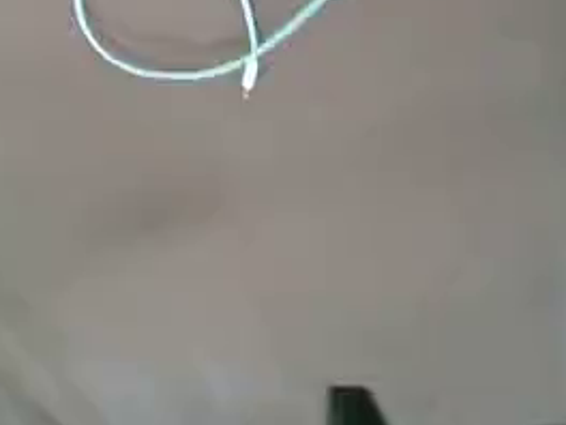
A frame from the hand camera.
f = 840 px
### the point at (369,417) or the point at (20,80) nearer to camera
The point at (369,417)

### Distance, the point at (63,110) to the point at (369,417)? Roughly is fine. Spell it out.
Sixteen inches

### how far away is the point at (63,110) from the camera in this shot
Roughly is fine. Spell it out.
Twenty inches

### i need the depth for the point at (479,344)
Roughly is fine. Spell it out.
Twenty-three inches

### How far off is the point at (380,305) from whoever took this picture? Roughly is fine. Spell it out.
Twenty-three inches

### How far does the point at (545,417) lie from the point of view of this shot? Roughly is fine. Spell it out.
Twenty-five inches

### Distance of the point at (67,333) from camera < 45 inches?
Yes

